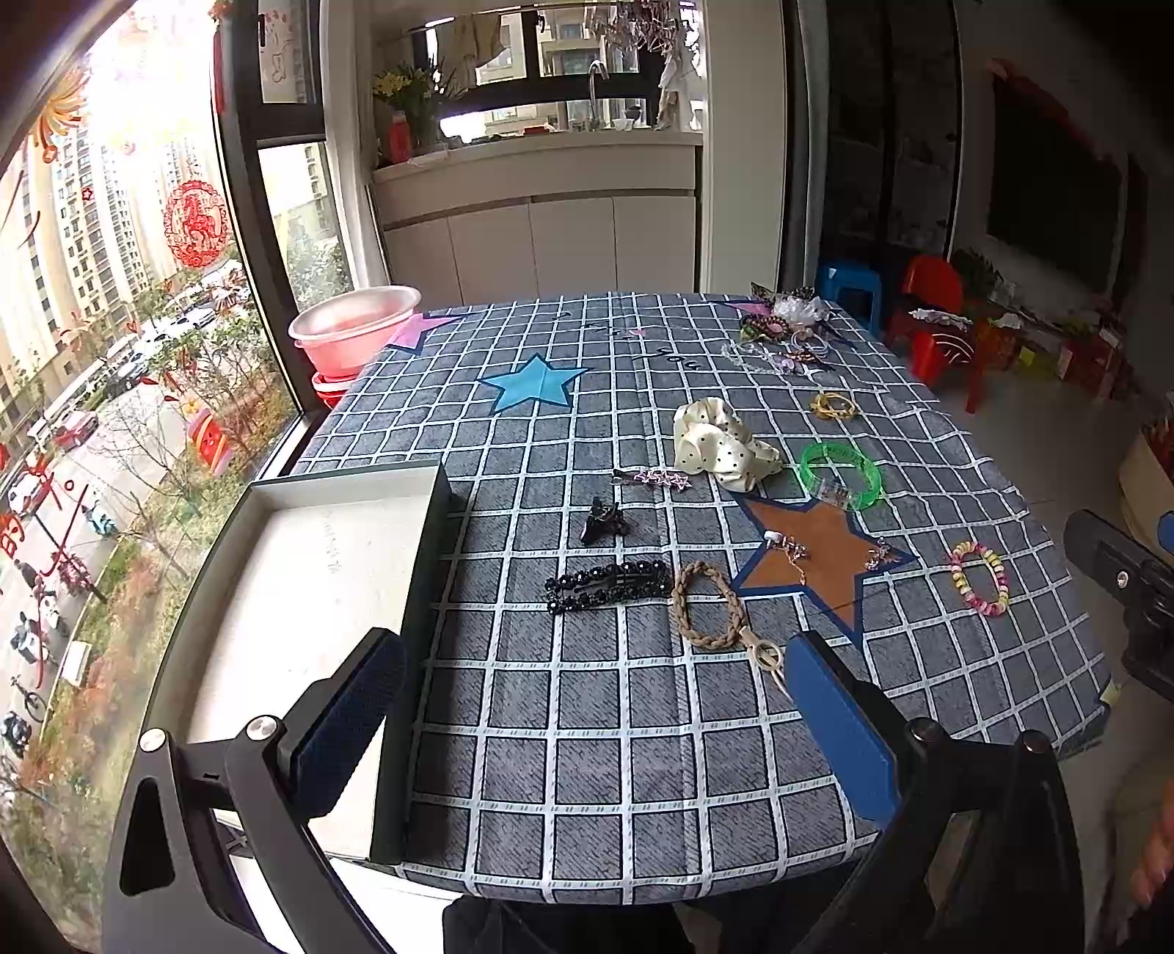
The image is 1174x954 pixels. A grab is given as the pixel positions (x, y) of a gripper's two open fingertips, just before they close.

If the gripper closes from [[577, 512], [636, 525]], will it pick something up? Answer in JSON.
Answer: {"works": true}

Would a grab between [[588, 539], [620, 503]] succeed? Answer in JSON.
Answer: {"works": false, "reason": "slips"}

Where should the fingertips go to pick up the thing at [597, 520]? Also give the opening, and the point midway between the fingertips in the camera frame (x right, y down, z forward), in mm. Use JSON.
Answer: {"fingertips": [[576, 520], [634, 521]], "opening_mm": 42, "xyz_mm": [9, 14, 335]}

